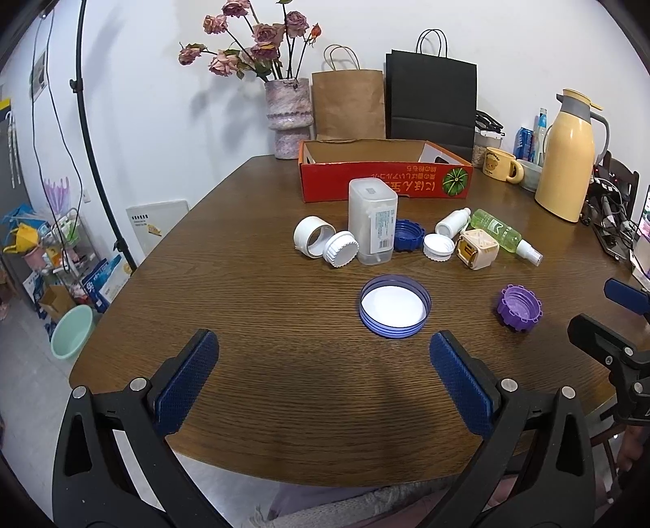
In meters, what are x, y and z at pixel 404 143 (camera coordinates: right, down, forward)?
(0.206, -0.288, 0.563)

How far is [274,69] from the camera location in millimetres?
509

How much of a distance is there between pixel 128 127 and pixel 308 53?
30.54 inches

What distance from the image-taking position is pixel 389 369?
17.7 centimetres

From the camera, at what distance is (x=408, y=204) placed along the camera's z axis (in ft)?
1.33

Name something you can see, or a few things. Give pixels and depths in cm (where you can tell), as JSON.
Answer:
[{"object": "green spray bottle", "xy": [503, 235], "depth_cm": 28.1}, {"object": "dark blue cap", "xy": [408, 234], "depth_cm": 30.4}, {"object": "red cardboard box", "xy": [389, 179]}, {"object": "round wooden tabletop", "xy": [259, 308], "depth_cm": 23.6}, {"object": "cream plug adapter", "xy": [477, 254], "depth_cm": 24.6}, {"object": "small white bottle", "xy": [452, 221], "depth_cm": 30.4}]

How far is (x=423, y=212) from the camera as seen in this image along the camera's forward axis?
0.38 metres

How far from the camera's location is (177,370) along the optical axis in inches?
2.73

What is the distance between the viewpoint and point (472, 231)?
0.891 ft

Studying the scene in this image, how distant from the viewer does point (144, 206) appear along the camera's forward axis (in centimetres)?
91.5

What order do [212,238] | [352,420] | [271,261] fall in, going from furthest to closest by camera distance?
[212,238] > [271,261] > [352,420]

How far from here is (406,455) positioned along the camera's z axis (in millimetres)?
121

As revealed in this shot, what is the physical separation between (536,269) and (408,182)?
0.839ft

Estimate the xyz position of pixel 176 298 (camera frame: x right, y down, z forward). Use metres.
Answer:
(-0.168, 0.047, 0.249)

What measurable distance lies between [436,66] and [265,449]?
2.592 feet

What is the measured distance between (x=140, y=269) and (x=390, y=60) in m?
0.72

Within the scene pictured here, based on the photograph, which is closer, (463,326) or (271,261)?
(463,326)

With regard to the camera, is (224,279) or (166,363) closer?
(166,363)
